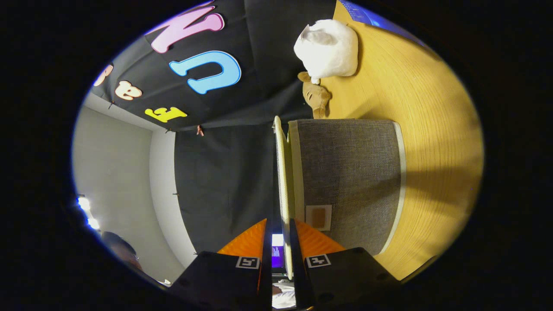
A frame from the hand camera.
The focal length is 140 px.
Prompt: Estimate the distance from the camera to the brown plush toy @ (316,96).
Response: 42.5 centimeters.

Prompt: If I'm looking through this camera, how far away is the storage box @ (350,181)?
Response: 15.7 centimeters.

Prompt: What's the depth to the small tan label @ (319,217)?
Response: 15.6 centimeters.

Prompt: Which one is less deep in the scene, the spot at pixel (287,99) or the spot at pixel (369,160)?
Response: The spot at pixel (369,160).

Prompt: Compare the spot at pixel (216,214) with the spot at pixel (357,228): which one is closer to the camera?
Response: The spot at pixel (357,228).

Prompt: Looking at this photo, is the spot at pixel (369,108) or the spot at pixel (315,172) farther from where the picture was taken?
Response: The spot at pixel (369,108).

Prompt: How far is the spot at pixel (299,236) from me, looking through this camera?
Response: 9.8 centimeters.

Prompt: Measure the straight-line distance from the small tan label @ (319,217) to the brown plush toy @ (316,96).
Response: 43.5 centimeters.

